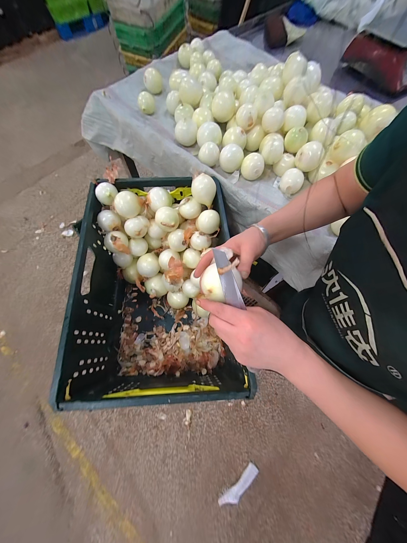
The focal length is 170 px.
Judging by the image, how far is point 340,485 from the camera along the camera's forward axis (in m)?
0.925

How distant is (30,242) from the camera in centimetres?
138.3

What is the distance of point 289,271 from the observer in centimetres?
58.6

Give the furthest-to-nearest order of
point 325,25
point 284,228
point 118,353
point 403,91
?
point 325,25 → point 403,91 → point 118,353 → point 284,228

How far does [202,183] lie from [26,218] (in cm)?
177.8

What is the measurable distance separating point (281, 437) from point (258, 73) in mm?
1763

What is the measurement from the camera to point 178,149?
1.917 feet

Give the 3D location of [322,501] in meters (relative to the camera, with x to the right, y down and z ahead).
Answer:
(0.624, 1.199, 0.897)

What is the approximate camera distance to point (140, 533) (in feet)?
2.808

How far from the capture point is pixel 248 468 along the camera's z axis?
0.933 meters

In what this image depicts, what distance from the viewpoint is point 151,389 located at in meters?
0.391

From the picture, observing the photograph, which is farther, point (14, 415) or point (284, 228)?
point (14, 415)

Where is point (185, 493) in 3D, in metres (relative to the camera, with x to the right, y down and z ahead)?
(-0.097, 1.164, 0.902)

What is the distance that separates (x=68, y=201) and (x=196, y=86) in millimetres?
1456

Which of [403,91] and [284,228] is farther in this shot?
[403,91]

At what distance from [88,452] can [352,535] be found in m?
1.418

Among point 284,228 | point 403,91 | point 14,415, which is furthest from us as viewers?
point 14,415

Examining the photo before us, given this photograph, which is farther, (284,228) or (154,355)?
(154,355)

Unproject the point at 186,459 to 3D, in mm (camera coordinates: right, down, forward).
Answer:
(-93, 1040, 950)

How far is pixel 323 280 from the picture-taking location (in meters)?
0.333

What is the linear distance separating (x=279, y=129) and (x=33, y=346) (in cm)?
178.7

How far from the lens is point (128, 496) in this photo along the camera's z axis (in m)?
0.897

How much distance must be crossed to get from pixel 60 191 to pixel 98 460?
2003mm
